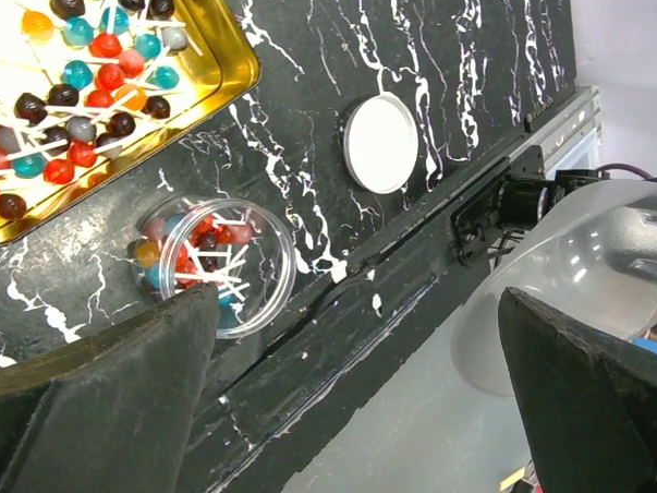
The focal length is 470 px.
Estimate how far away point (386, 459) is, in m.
0.503
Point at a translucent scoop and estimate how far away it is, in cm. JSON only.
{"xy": [610, 259], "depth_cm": 17.8}
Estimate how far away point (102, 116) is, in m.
0.253
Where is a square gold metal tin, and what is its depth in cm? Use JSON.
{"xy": [219, 73], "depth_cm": 29.8}
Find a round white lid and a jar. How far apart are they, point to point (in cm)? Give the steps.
Round white lid: pixel (379, 141), depth ≈ 41.9 cm
Jar: pixel (213, 241), depth ≈ 31.0 cm
Difference in the image plane ≈ 14.3 cm
Depth difference = 41.9 - 31.0 = 10.9 cm
Total distance = sqrt(difference in the image plane^2 + depth difference^2) = sqrt(14.3^2 + 10.9^2) = 18.0 cm
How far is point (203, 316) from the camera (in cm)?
13.4
